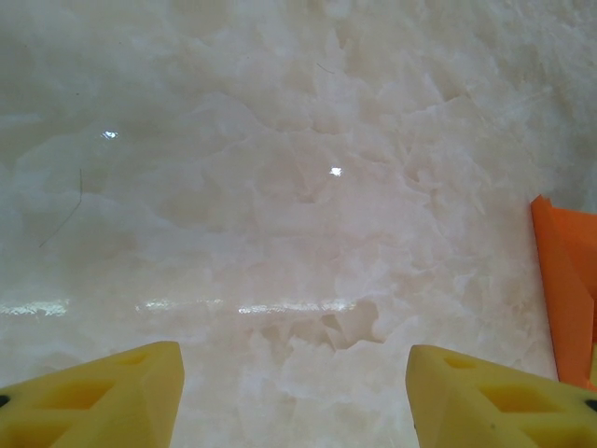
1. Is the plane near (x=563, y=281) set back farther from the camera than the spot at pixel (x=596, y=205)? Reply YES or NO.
NO
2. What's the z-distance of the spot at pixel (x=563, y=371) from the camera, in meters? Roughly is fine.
0.29 m
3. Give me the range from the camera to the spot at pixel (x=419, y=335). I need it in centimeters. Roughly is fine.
24 cm
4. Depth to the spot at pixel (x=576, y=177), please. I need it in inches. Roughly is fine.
14 in
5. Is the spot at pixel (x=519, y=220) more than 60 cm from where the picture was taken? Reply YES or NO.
NO
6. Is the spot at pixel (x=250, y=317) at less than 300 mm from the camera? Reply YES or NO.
YES
